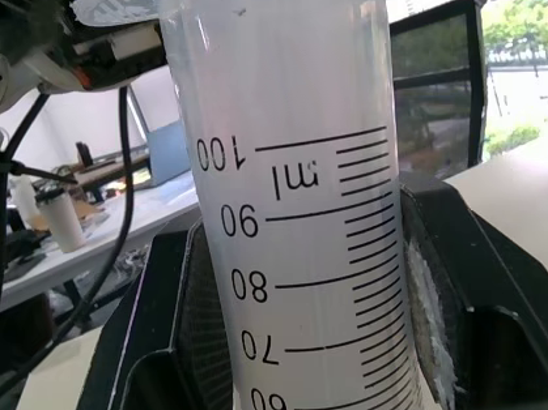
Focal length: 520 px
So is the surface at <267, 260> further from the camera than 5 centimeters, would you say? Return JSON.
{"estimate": true}

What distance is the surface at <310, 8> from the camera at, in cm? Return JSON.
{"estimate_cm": 6.9}

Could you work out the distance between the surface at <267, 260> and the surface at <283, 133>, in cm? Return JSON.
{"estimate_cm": 1.9}

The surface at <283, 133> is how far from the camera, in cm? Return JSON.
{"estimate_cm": 7.1}

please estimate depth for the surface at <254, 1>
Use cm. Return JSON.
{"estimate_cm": 6.9}

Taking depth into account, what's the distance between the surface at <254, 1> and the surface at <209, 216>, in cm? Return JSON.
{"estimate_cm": 3.2}

